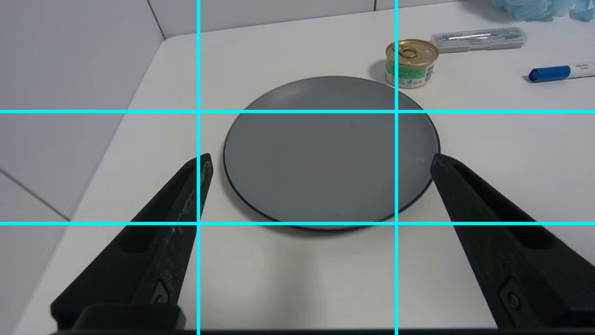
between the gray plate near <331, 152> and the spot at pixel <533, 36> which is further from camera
the spot at pixel <533, 36>

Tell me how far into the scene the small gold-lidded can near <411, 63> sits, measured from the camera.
approximately 0.368 meters

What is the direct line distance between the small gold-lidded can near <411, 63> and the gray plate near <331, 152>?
approximately 0.157 meters

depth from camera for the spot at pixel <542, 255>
approximately 0.071 meters

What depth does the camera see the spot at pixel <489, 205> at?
approximately 0.092 meters

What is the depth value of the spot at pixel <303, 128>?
approximately 0.353 meters

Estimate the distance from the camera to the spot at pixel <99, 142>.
approximately 0.372 meters

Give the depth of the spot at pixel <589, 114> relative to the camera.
approximately 0.330 meters

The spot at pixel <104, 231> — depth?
approximately 0.306 meters

